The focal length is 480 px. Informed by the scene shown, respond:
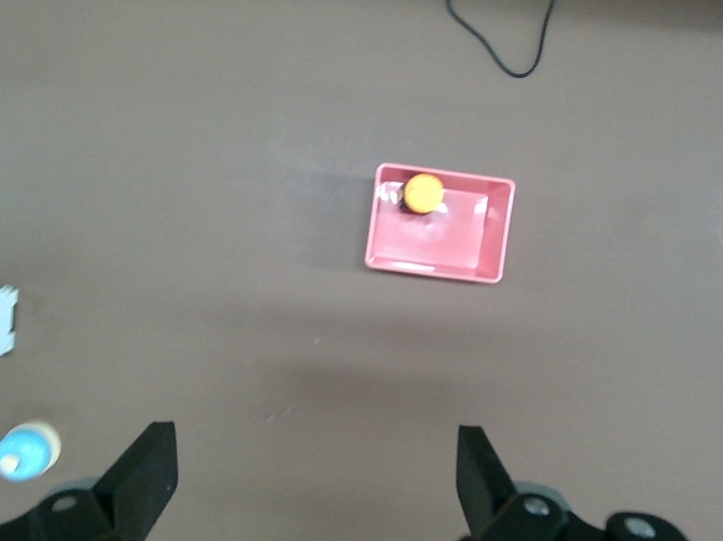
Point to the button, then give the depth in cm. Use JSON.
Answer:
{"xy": [423, 194], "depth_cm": 49.0}

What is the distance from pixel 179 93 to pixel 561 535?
58.5cm

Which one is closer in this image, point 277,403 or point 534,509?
point 534,509

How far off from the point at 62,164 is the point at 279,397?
381 millimetres

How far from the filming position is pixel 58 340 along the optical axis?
1.879 ft

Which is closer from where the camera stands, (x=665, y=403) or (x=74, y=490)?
(x=74, y=490)

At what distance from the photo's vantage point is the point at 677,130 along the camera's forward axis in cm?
56.6

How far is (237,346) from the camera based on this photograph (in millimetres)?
577

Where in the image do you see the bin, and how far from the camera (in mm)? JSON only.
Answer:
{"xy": [467, 231], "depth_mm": 570}

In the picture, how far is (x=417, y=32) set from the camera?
553mm

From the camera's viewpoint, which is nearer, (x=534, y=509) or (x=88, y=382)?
(x=534, y=509)

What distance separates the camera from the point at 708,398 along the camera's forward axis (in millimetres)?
590

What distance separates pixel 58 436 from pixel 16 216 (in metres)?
0.274

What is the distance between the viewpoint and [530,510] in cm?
10.4

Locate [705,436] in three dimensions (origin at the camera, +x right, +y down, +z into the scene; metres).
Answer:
(0.423, 0.205, 0.594)

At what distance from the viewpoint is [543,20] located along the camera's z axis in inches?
21.82

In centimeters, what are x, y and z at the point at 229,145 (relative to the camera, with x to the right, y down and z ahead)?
(-15.6, -14.8, 56.0)

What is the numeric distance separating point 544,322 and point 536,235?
10.6cm

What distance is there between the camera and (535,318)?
58.0cm
